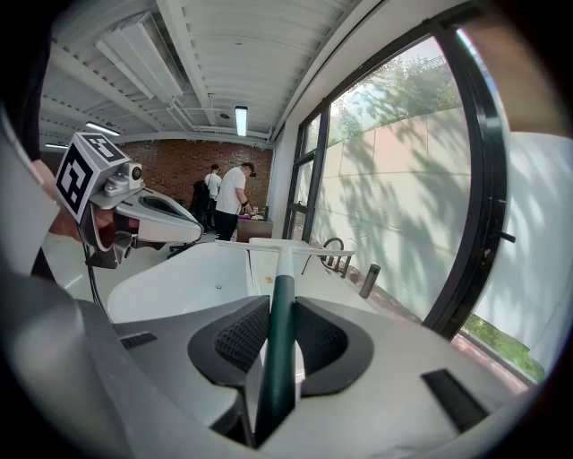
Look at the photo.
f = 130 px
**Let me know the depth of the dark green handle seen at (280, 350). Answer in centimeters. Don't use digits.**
seven centimetres

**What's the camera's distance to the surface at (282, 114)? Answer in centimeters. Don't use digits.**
two hundred sixty-seven centimetres

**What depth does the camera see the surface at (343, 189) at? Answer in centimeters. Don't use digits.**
one hundred thirty-five centimetres

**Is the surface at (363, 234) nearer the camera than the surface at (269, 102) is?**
yes

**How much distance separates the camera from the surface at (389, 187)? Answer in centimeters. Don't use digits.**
eighty-four centimetres

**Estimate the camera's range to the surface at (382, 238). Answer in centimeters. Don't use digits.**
eighty-seven centimetres

